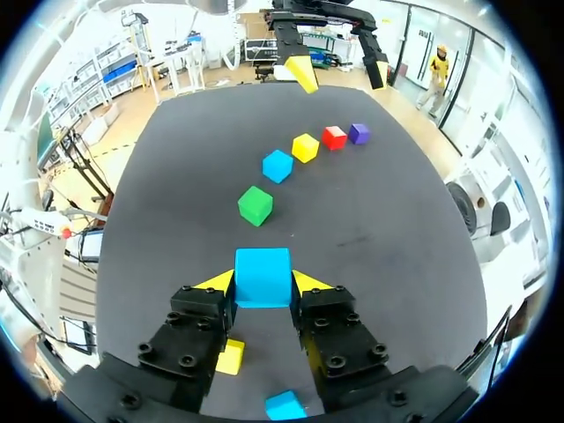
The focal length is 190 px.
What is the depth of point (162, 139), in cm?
32.5
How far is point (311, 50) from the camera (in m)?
2.765
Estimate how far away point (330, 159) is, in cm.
29.6
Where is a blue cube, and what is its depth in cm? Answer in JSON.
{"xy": [263, 277], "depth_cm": 9.1}
